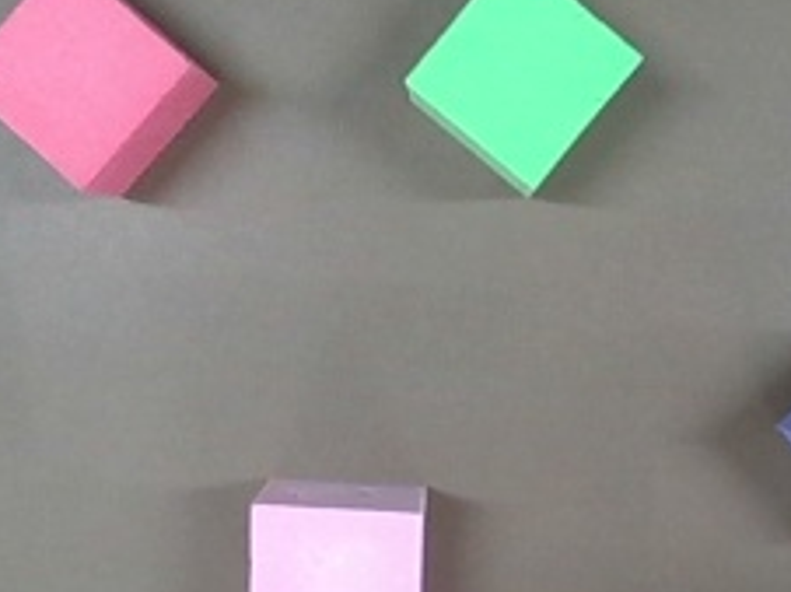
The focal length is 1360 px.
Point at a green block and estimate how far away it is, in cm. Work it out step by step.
Location: (526, 68)
Endpoints: (454, 18), (590, 129)
Apparent size = sqrt((590 - 454)^2 + (129 - 18)^2) = 176 px
True size: about 6.1 cm
Depth = focal length * true size / apparent size = 1360 * 6.1 / 176 = 47.1 cm
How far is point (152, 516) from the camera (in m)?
0.552
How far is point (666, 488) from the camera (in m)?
0.553
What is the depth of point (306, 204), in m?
0.538
